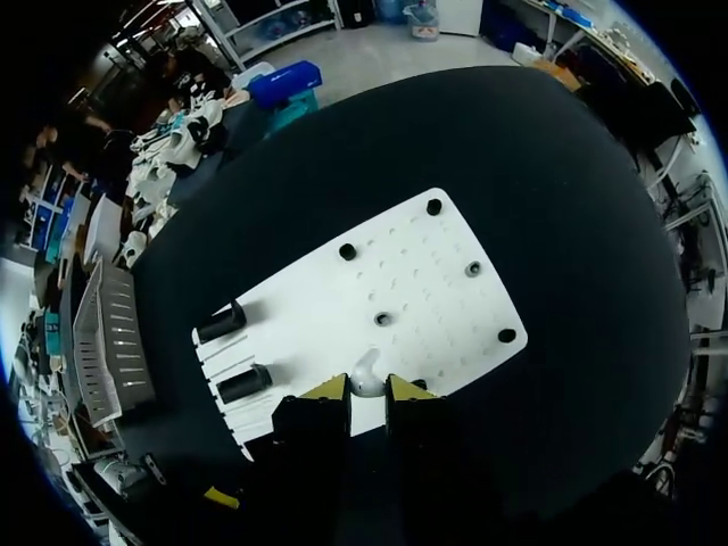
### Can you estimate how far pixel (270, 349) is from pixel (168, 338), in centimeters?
17.9

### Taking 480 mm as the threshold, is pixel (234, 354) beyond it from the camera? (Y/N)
N.

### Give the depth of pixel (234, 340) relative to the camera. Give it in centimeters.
20.2

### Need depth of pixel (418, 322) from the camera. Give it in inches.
7.1

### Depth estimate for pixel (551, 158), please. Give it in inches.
7.4

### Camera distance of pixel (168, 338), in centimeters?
22.9

